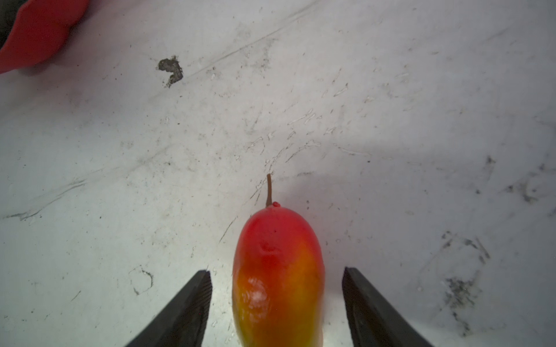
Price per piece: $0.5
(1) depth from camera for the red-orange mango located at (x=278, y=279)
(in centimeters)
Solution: The camera sees the red-orange mango located at (x=278, y=279) at a depth of 8.4cm.
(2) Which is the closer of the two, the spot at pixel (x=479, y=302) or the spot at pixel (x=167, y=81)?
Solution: From the camera's viewpoint, the closer of the spot at pixel (x=479, y=302) and the spot at pixel (x=167, y=81) is the spot at pixel (x=479, y=302).
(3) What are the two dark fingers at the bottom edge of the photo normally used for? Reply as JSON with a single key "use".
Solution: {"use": "gripping and picking up objects"}
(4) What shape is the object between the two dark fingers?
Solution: It is a rounded, elongated oval with a thin stem at one end.
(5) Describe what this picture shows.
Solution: A red and yellow mango-like fruit with a thin stem lies on a scuffed white surface between two dark gripper fingers, with part of a red object in the top left corner.
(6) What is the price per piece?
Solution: The price is $0.5 per piece.
